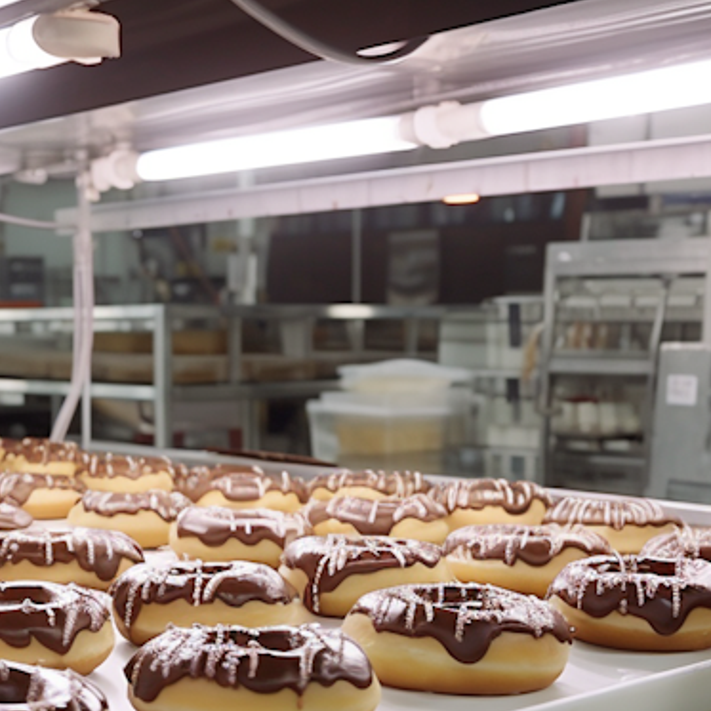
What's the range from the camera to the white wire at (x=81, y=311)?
2.24 meters
